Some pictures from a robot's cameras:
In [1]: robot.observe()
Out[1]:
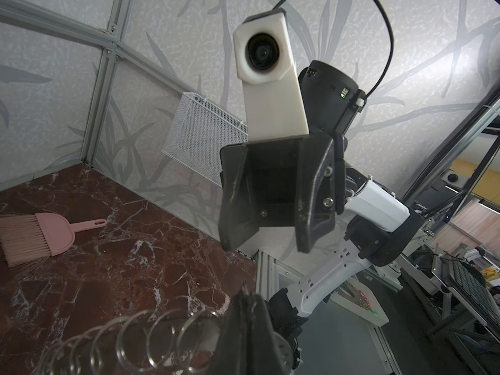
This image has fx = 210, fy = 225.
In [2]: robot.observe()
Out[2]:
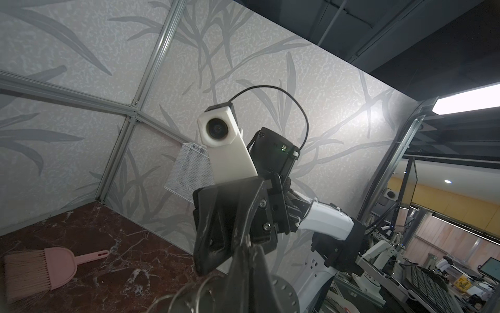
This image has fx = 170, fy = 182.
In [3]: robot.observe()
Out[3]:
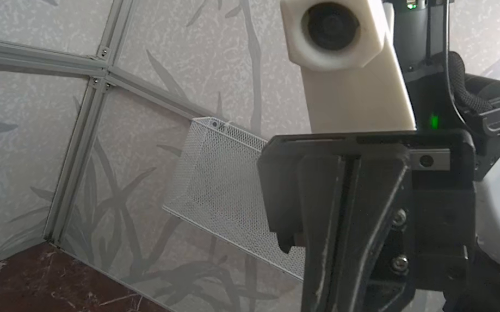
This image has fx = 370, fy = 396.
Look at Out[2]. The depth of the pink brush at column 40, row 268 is 17.0 in.
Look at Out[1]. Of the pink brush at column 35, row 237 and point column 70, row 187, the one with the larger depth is point column 70, row 187.
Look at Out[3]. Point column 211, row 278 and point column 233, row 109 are 14.2 in apart.
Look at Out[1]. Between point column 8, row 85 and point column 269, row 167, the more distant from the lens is point column 8, row 85.
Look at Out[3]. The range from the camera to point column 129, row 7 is 32.8 in.
